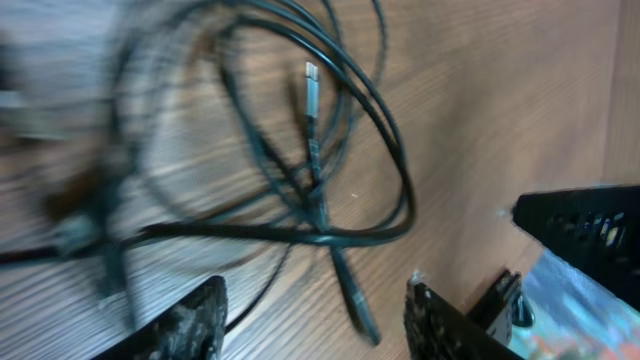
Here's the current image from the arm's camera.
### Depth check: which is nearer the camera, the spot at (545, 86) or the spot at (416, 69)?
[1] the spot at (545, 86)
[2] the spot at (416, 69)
2

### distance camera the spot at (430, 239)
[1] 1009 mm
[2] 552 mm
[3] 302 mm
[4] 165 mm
3

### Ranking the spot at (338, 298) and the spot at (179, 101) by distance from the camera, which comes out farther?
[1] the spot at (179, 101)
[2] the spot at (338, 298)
2

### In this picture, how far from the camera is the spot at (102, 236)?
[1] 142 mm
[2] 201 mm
1

